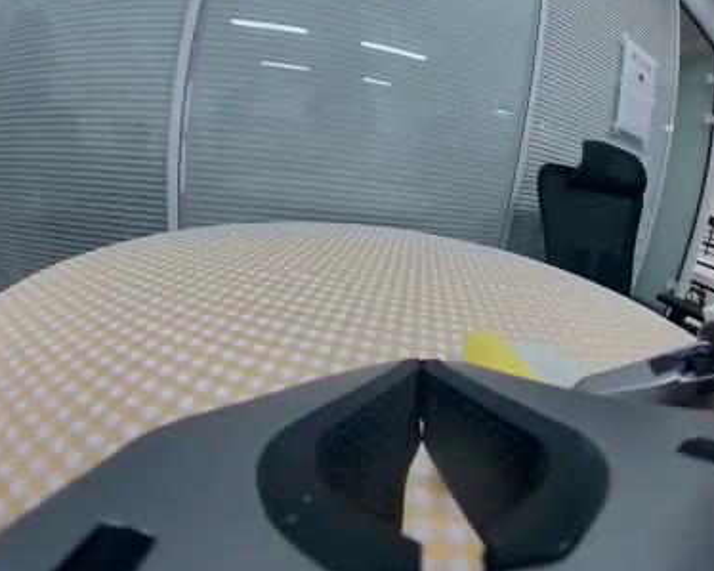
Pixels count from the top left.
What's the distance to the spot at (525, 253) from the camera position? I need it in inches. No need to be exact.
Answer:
38
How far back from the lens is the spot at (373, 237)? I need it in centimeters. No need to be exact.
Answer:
65
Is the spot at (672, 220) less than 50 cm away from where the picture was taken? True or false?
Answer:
false
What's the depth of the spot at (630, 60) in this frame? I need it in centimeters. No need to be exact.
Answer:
65
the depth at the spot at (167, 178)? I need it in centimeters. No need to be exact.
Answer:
70
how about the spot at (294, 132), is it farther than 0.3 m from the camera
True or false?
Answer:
true
